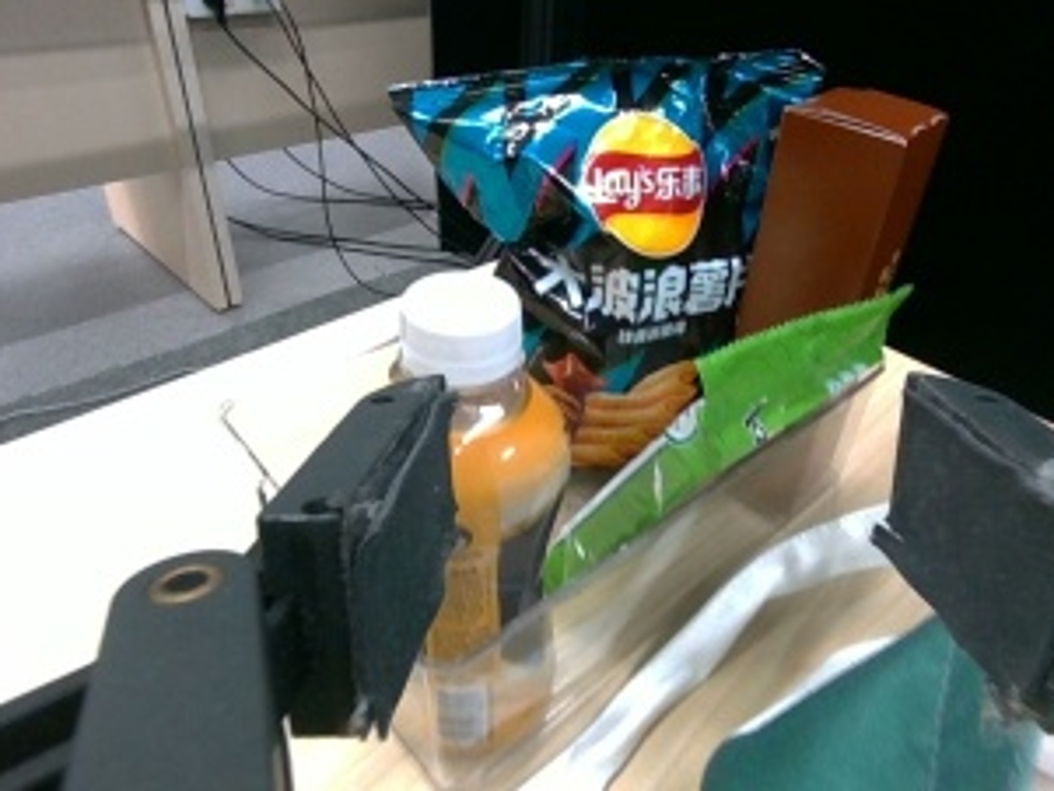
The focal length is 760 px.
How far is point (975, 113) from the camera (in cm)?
101.6
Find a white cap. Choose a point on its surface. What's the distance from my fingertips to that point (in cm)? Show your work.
Where the fingertips would meet: at (681, 414), depth: about 11.2 cm
White cap: at (460, 306), depth: about 18.6 cm
Forward = object depth - fingertip depth = 18.6 - 11.2 = 7.4 cm
Right of the fingertips: about -4.7 cm
Down from the fingertips: about -2.2 cm
Total distance = sqrt(forward^2 + right^2 + down^2) = sqrt(7.4^2 + (-4.7)^2 + (-2.2)^2) = 9.0 cm
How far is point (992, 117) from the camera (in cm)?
100.4
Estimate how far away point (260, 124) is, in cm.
150.5
